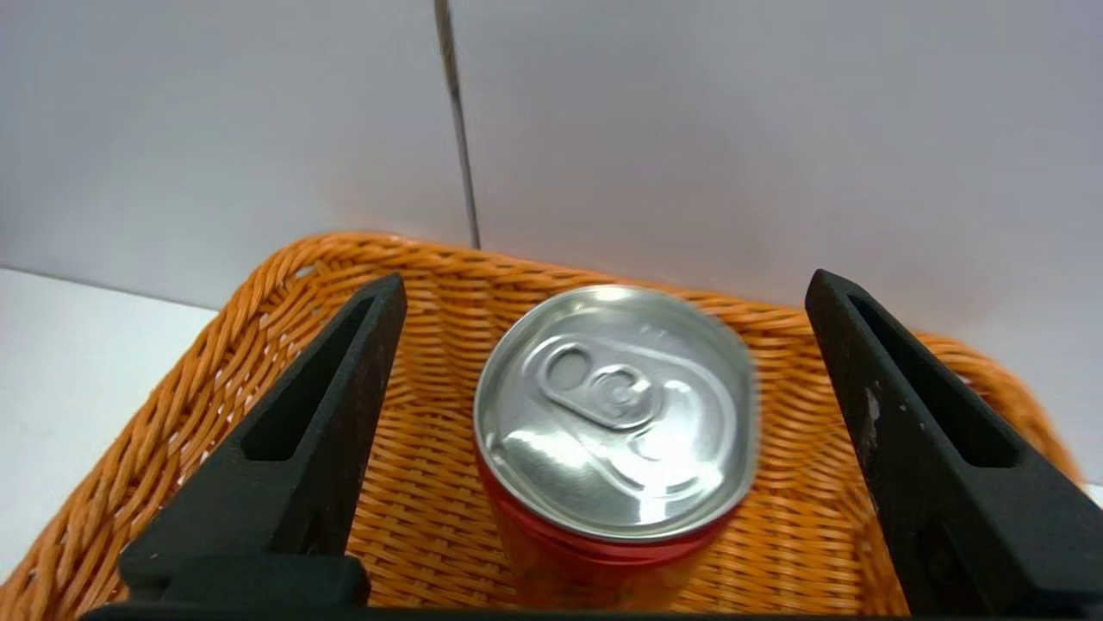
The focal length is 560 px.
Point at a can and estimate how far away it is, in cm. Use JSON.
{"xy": [618, 415], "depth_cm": 10.1}
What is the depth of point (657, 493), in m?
0.093
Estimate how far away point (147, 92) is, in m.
0.220
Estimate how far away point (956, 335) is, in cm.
21.8
